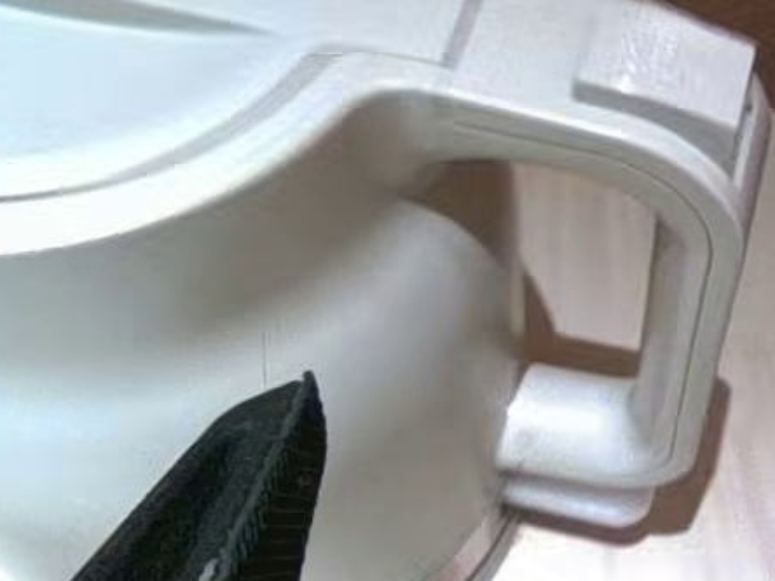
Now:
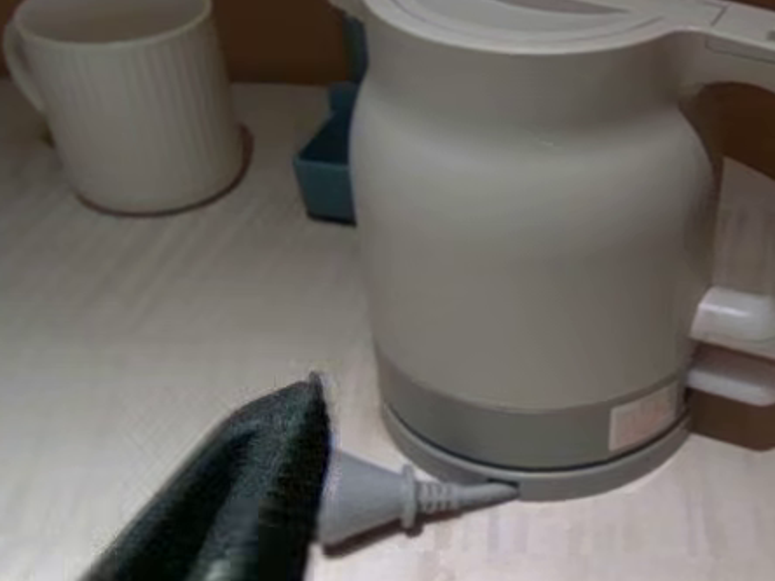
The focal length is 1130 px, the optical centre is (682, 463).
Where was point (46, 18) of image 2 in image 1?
out of view
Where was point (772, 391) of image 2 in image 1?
[637, 511]
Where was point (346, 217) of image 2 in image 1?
out of view
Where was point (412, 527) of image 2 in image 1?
out of view
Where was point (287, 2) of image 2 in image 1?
out of view
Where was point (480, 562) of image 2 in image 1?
out of view
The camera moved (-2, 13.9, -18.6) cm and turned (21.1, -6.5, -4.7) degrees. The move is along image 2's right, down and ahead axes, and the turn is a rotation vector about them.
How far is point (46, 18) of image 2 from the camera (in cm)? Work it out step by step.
Same point in image 1: out of view, so can't triangulate
Depth by eye ≈ 57.1 cm
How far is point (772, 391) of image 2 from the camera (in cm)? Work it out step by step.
Same point in image 1: (637, 511)
Lens distortion: small
With the camera's turn undone = (637, 511) rotated by (-21.1, 6.5, 4.7) degrees = (746, 957)
Parallax in y = 957 - 391 = 566 px
Pixels from centre = 957 - 463 = 494 px
Depth = (focal length * move down - pixels from centre * move ahead) / parallax = (1130 * 13.9 - 494 * (-18.6)) / 566 = (15707 - (-9188.4)) / 566 = 24895.4 / 566 = 44.0 cm
